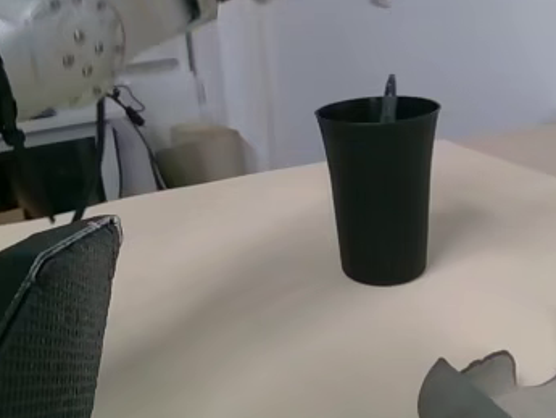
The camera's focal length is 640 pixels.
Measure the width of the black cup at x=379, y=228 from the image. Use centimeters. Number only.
6.4
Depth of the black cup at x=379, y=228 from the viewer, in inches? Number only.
16.3
